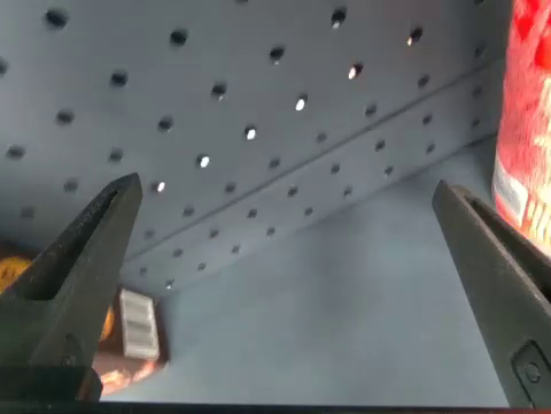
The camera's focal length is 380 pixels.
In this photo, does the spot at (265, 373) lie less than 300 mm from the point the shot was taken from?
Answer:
yep
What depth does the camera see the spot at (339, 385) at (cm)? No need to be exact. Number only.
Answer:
19
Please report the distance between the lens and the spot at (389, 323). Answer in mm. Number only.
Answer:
197
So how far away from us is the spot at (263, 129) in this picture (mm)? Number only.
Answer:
162
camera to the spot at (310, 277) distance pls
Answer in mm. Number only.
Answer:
222
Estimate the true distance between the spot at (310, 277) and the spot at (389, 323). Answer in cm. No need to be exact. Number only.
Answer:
5
